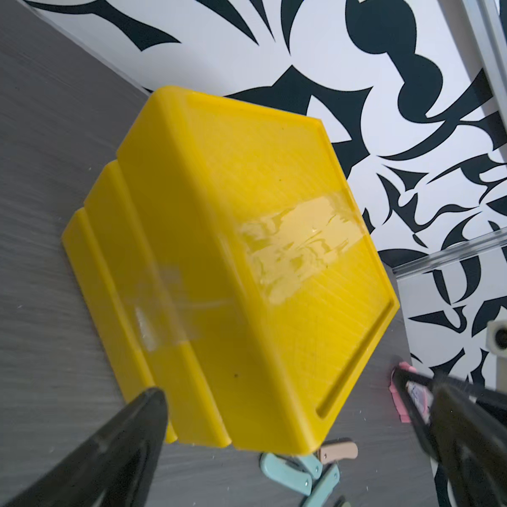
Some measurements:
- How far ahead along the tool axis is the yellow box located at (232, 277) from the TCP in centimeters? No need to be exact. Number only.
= 6
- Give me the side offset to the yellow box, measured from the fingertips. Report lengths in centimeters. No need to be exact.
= left by 3
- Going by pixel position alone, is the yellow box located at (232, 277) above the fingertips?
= yes
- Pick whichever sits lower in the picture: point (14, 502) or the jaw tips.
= point (14, 502)
